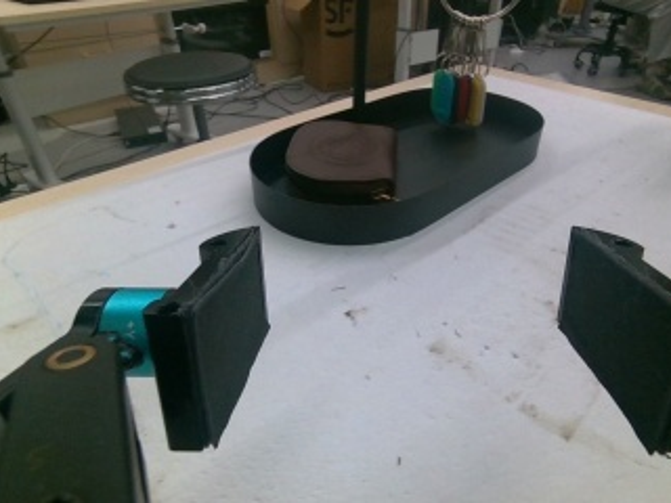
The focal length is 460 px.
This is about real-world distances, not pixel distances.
need distance the point at 556,32 to the point at 330,281
roughly 3.999 metres

So how much further back is the point at 617,133 than the point at 342,311, then?
roughly 0.201 metres

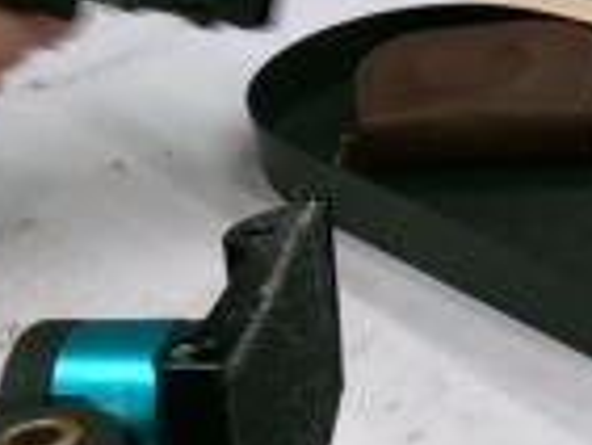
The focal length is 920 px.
need distance the point at 98,86 to the point at 451,161
roughly 0.214 metres

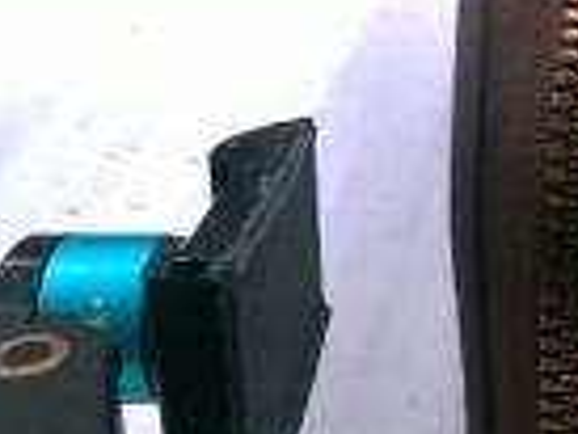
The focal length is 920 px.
need distance the point at 263,322 to the point at 31,44
roughly 0.297 metres

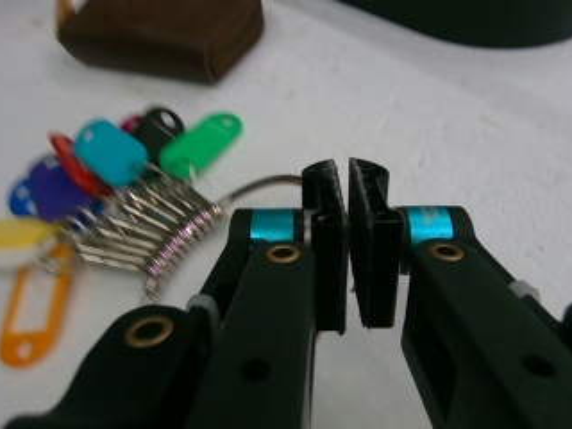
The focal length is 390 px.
need distance the point at 571,143 to the point at 506,131
roughly 0.028 metres

